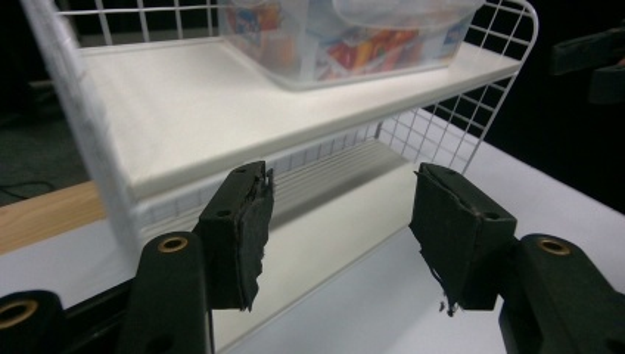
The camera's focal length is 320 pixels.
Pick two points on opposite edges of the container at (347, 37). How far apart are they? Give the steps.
Actual span: about 18.6 cm
Edge pixels: (233, 44), (459, 44)
Span in pixels = 459 - 233 = 226 px
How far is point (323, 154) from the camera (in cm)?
47.1
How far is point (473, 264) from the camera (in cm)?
7.6
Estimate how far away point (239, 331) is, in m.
0.26
